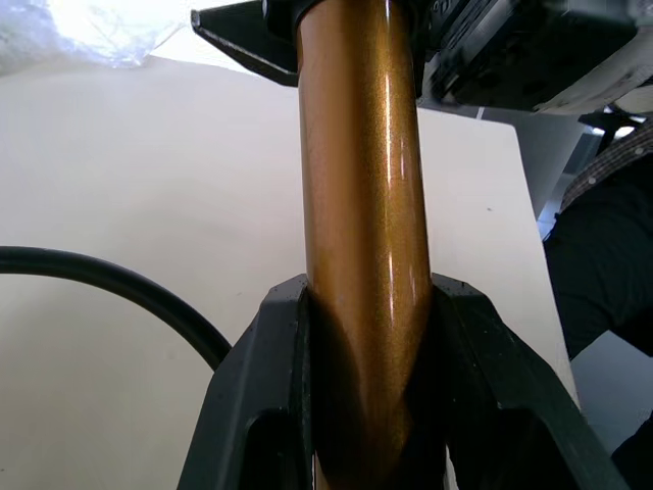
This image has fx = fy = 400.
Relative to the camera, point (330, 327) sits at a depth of 8 cm.
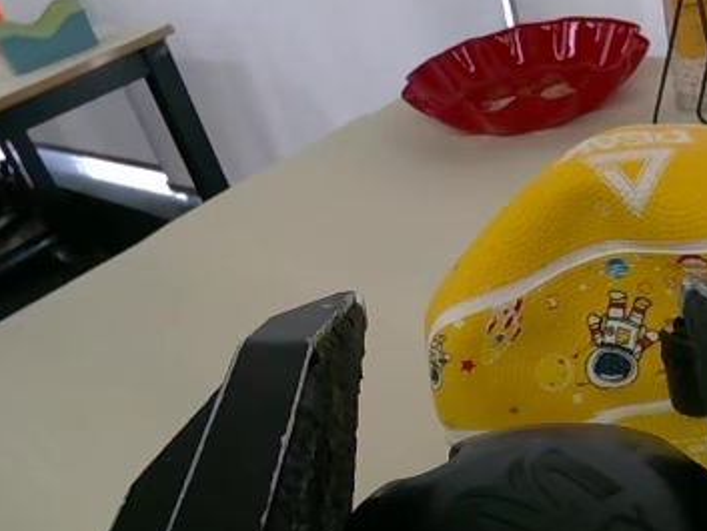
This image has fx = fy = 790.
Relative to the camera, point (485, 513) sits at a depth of 7 cm.
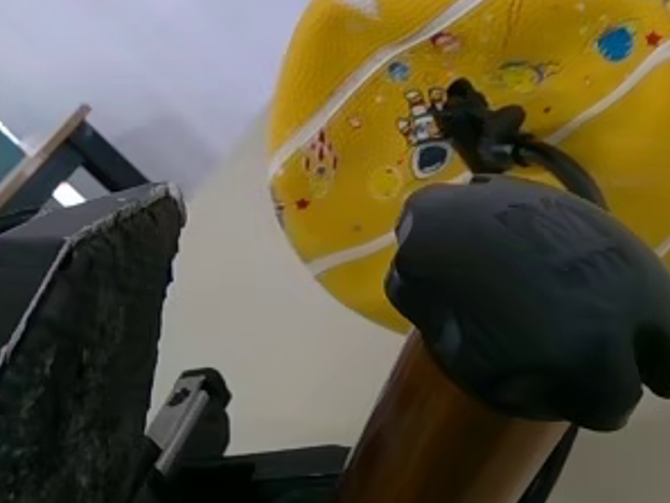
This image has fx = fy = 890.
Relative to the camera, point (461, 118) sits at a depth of 27 cm.
